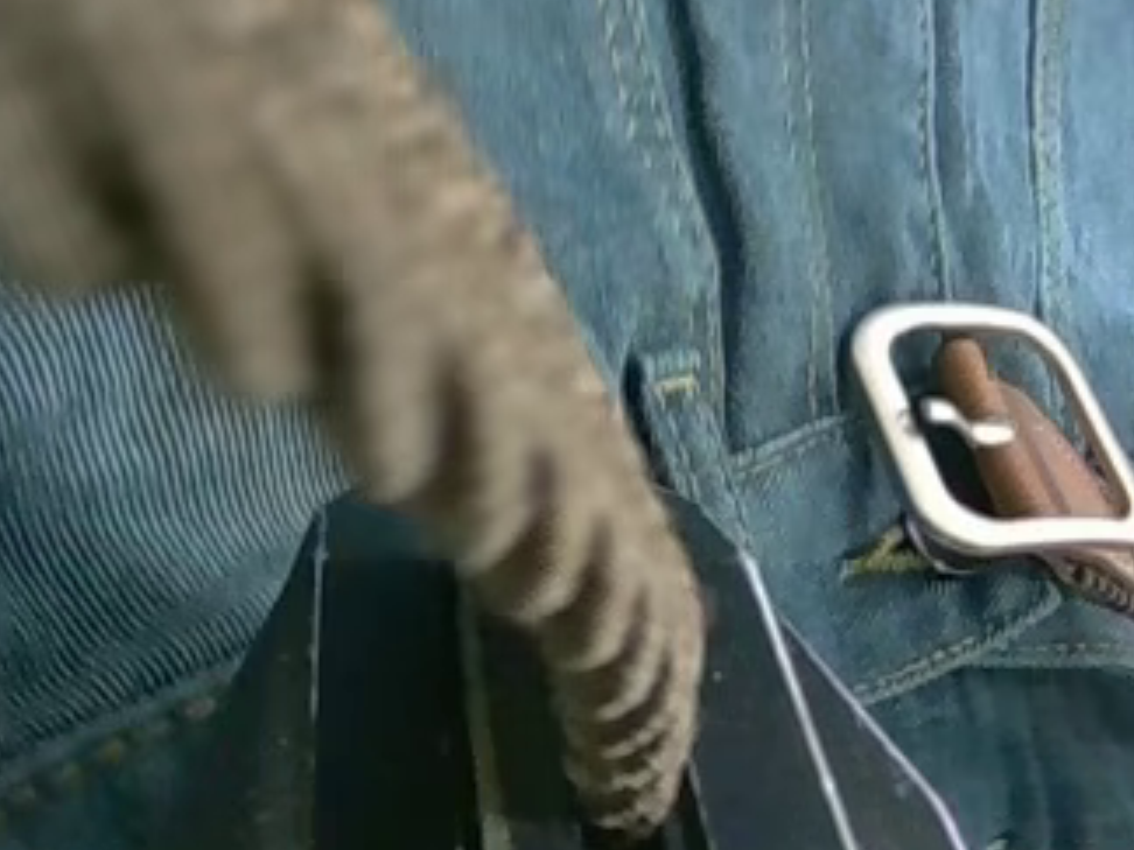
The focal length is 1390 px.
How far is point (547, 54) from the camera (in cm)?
17.0
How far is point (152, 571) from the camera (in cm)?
12.1
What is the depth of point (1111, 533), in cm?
19.4
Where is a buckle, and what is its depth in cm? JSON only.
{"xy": [950, 526], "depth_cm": 18.6}
